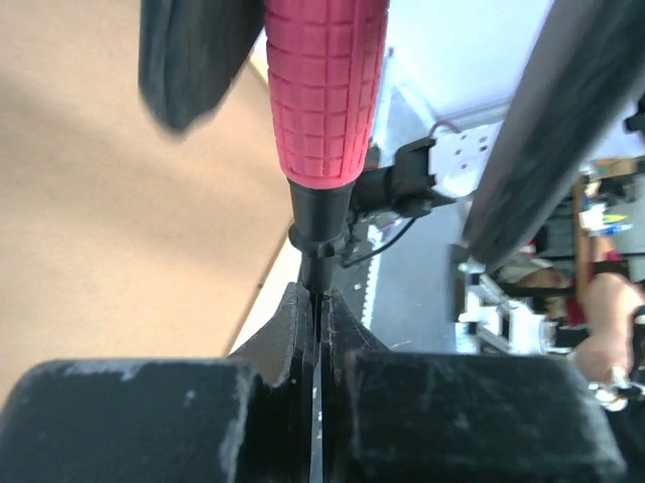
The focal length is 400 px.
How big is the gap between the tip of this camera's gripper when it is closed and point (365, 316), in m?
0.439

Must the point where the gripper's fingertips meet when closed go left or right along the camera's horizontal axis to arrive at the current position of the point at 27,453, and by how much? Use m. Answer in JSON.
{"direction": "left", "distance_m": 0.019}

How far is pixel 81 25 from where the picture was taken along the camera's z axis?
30.1 centimetres

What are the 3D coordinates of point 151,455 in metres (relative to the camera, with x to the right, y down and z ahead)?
(-0.013, 0.016, 0.029)

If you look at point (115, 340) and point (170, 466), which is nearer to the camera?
point (170, 466)

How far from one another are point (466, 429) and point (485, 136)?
435 millimetres

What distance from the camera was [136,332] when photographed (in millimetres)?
316

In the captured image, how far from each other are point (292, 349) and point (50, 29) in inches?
13.00

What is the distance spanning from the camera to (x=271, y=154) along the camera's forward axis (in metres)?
0.449

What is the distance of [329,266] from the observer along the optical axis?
11.6cm

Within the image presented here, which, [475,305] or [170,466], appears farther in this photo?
[475,305]

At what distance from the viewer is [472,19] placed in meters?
0.619

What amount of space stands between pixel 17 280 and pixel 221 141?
0.695 ft

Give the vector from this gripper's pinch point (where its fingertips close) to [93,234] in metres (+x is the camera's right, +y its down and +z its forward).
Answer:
(-0.171, -0.025, 0.148)

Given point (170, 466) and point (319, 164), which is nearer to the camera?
point (170, 466)

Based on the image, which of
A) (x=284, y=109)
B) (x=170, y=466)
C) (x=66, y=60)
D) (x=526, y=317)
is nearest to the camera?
(x=170, y=466)

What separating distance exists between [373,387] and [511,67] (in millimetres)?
803

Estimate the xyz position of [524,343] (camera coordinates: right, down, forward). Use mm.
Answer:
(533, 266, 1042)

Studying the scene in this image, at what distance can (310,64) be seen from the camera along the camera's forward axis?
0.230 ft

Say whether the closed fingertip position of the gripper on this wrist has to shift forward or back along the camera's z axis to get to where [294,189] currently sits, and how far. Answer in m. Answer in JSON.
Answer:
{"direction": "back", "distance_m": 0.054}

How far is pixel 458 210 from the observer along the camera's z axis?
2.918ft

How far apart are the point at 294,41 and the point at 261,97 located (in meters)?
0.403

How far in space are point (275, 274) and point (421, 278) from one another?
37.0cm

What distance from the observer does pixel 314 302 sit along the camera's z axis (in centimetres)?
12.7

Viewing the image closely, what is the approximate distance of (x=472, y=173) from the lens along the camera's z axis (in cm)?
42.0

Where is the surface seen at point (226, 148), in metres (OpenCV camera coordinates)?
(-0.098, -0.096, 0.400)

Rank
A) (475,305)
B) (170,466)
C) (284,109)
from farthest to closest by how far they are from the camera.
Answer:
(475,305)
(284,109)
(170,466)
